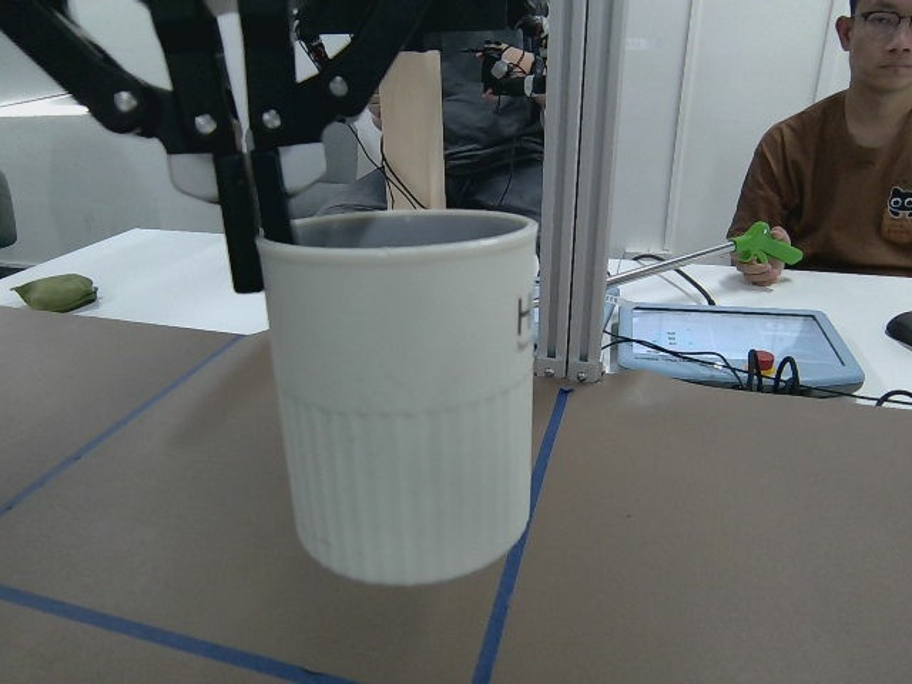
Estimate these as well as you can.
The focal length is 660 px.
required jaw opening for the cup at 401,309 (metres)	0.085
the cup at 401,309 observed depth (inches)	7.5
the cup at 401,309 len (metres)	0.142
